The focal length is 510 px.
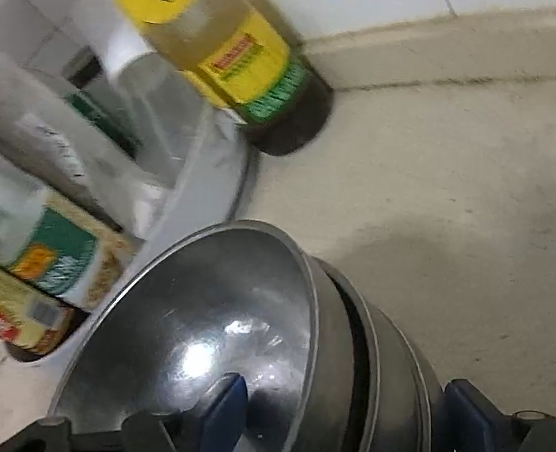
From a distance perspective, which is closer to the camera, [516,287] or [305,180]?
[516,287]

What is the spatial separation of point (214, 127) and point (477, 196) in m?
0.191

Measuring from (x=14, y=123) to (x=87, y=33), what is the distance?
0.113 m

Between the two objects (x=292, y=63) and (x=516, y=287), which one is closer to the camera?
(x=516, y=287)

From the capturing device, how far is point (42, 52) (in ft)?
1.759

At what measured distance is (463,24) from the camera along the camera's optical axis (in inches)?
10.93

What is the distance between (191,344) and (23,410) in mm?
387

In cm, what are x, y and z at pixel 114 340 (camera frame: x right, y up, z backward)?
(-5.5, -3.7, -16.2)

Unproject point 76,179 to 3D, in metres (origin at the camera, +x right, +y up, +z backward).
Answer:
(-0.149, 0.036, -0.359)

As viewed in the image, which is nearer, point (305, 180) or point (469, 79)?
point (469, 79)

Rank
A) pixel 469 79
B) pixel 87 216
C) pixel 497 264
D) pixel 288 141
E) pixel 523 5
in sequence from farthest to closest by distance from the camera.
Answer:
pixel 288 141
pixel 87 216
pixel 469 79
pixel 523 5
pixel 497 264

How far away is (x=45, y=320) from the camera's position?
0.343 metres

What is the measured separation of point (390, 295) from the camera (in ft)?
0.841

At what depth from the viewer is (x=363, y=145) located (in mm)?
335

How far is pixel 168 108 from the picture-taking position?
37.8 centimetres

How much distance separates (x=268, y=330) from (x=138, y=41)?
31.2 cm

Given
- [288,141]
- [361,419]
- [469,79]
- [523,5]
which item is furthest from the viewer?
[288,141]

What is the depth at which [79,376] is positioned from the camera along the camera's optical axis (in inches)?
6.16

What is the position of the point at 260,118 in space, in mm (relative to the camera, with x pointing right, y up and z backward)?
(-13, 75, -352)

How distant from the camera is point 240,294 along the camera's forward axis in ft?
0.516

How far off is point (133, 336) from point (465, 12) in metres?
0.257

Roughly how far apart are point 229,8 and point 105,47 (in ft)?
0.472

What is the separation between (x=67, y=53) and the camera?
535 millimetres
